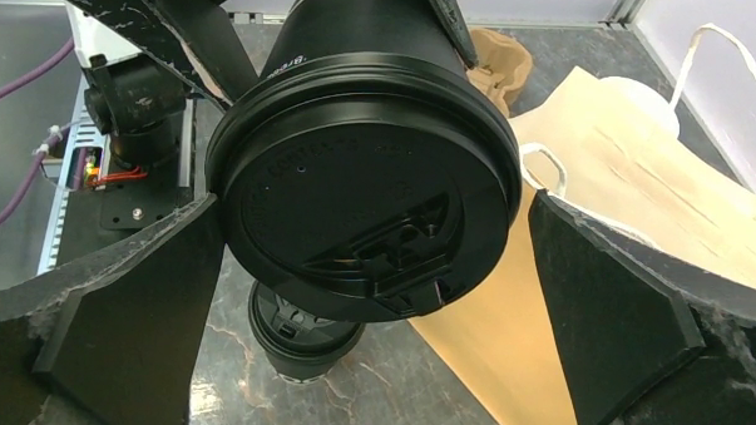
For the fingertips to be even with the bag at (x=633, y=178), the arm must advance 0.147 m.
I need to move sideways to line up with the bag at (x=633, y=178), and the move is 0.183 m right.
